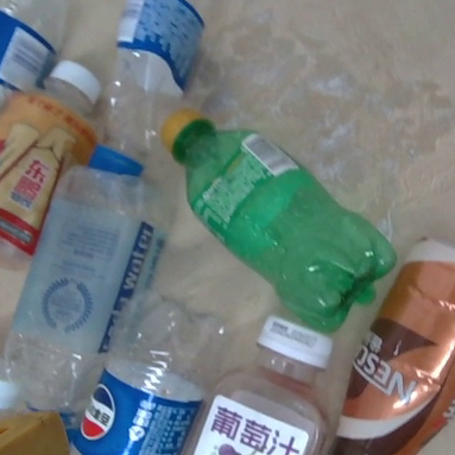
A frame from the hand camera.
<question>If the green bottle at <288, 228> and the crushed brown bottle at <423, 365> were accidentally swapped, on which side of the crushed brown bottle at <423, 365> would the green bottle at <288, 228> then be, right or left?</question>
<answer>right</answer>
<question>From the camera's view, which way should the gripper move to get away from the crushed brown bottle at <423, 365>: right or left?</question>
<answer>left</answer>
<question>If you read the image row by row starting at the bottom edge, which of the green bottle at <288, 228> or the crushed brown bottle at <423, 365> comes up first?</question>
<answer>the crushed brown bottle</answer>
